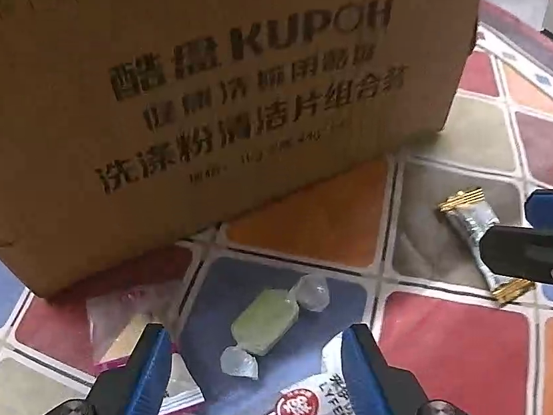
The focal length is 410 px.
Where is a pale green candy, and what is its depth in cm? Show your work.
Pixel: (269, 315)
Edges: (241, 346), (290, 294)
Apparent size = √((290 - 241)² + (346 - 294)²) = 71 px
True size ≈ 2.8 cm
Distance = focal length · true size / apparent size = 410 · 2.8 / 71 = 16.2 cm
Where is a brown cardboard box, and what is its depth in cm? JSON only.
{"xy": [113, 62], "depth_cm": 10.4}
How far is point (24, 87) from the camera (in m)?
0.096
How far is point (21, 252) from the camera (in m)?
0.140
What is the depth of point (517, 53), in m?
0.274
